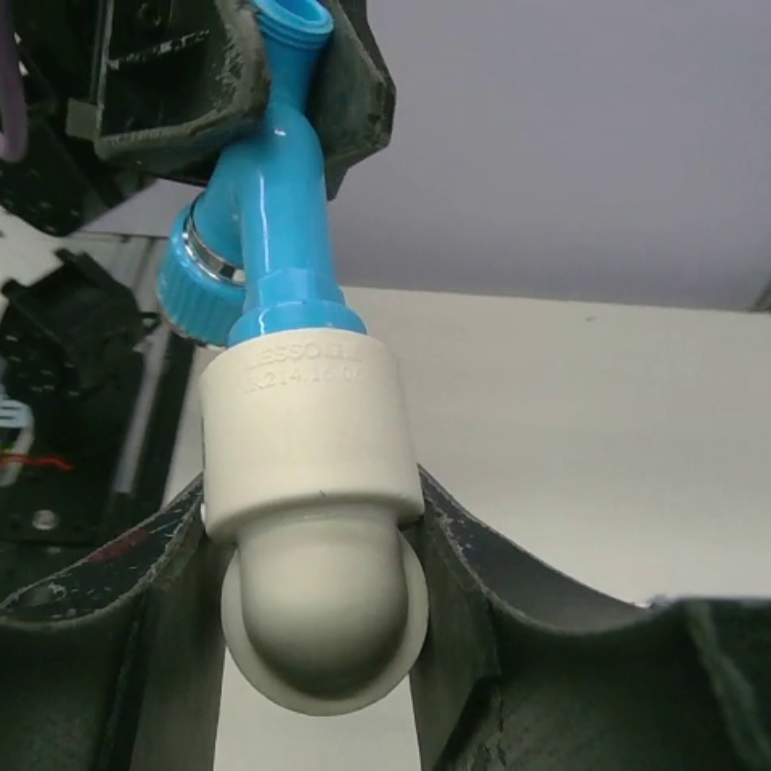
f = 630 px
<question>If the bright blue faucet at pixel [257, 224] had to be moved to sit on the centre marker, should it go left or right?</question>
<answer>right</answer>
<question>To push the bright blue faucet off the nearer of the photo's left and right edges, which side of it do I poke, left or right?</question>
<answer>right</answer>
